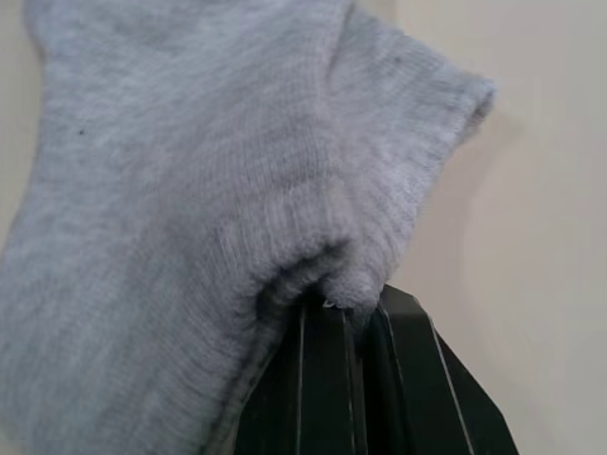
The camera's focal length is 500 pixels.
Prompt: What depth would a depth sensor at the camera report for the surface at x=149, y=287?
Response: 9.2 cm

Prompt: Estimate the camera's range to the surface at x=416, y=176.
Response: 9.9 cm

Prompt: Which of the surface at x=81, y=133 and the surface at x=457, y=239 is the camera farther from?
Response: The surface at x=81, y=133

